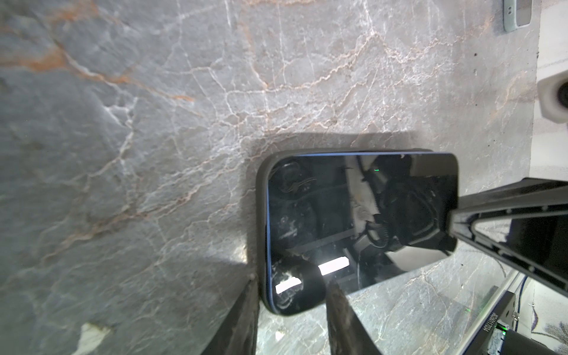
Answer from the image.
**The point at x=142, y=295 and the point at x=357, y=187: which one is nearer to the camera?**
The point at x=142, y=295.

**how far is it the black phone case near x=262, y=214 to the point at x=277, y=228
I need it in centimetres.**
About 0.9 cm.

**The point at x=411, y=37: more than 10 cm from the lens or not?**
Yes.

